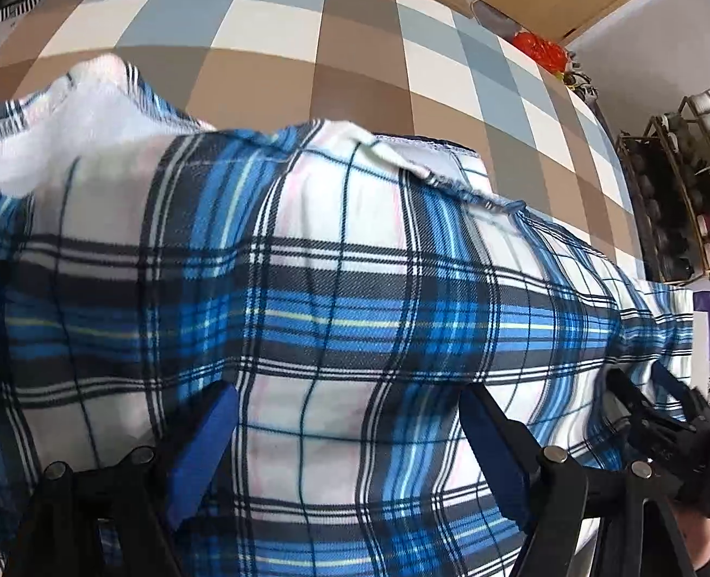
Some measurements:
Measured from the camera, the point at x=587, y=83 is 111.0 cm away.
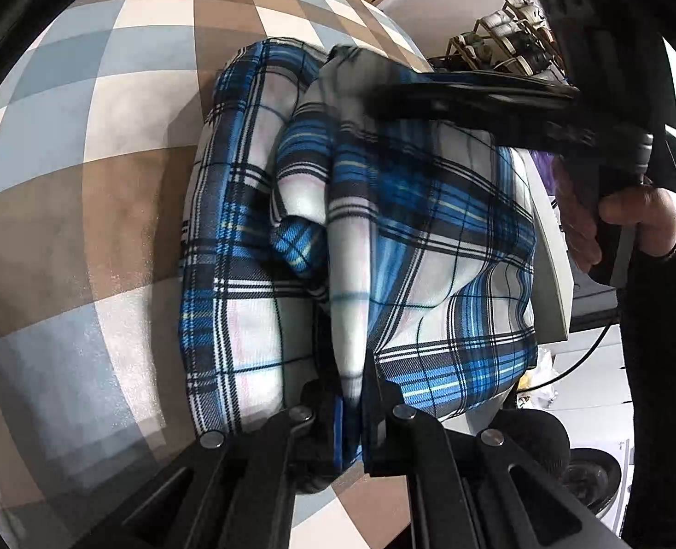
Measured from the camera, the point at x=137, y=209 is 8.6 cm away.
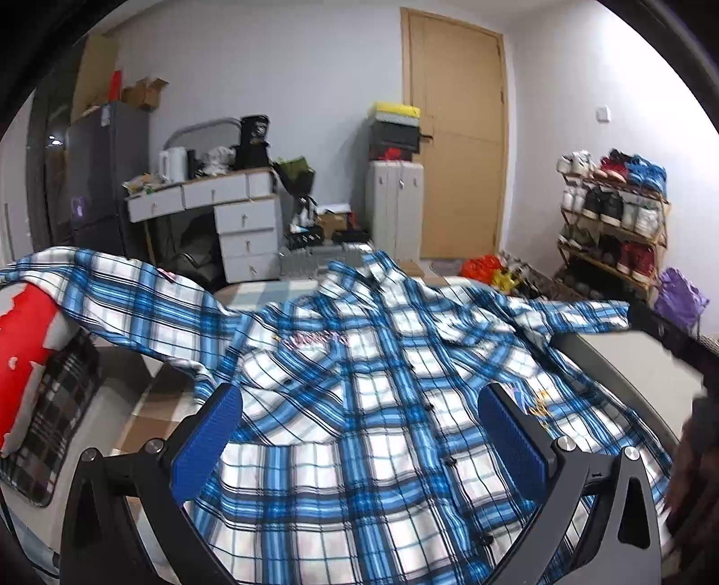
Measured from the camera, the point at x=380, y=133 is 133.2 cm away.
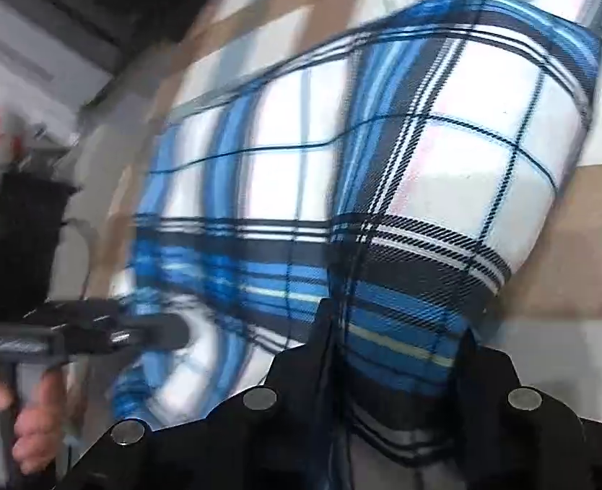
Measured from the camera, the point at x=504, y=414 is 7.4 cm away.
